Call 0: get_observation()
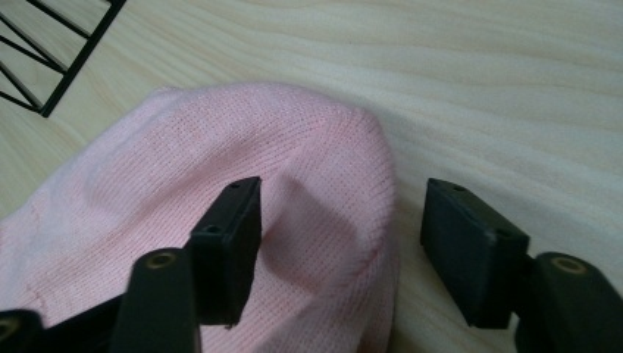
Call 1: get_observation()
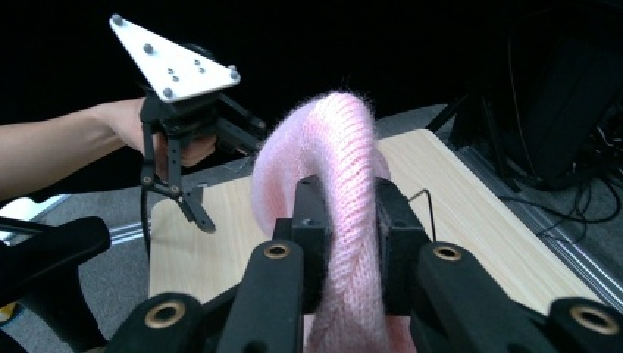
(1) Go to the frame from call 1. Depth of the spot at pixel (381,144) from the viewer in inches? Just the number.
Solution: 27.1
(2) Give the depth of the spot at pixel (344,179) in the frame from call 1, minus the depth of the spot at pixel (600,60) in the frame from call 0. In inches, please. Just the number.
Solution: -1.0
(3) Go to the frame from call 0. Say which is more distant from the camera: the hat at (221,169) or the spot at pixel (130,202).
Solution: spot at pixel (130,202)
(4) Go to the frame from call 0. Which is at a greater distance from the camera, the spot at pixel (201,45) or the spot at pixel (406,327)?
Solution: spot at pixel (201,45)
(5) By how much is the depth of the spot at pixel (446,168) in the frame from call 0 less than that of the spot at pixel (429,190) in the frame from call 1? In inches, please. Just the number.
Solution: 18.4
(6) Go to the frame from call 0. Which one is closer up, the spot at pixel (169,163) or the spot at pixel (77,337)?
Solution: spot at pixel (77,337)
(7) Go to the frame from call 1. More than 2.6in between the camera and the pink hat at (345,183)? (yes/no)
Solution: Yes
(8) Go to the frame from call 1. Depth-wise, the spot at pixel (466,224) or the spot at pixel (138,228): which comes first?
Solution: spot at pixel (466,224)
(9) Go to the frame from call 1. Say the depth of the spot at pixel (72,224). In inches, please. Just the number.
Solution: 20.8
